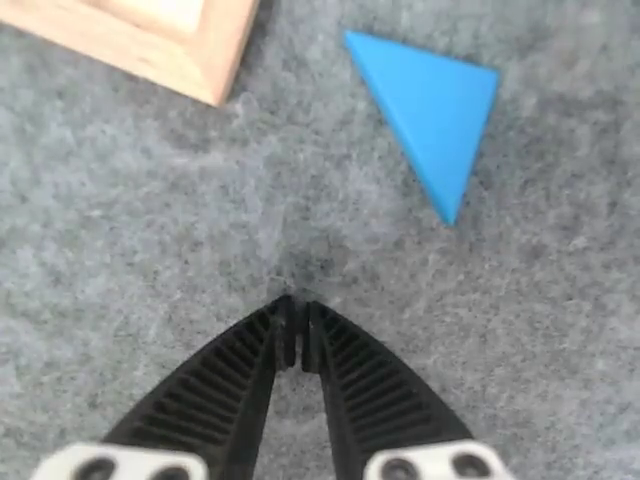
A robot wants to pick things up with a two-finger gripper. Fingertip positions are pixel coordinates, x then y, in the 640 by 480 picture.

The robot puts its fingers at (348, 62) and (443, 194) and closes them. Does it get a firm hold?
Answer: No

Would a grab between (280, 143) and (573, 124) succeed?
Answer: Yes

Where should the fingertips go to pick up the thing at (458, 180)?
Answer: [[348, 144], [525, 93]]

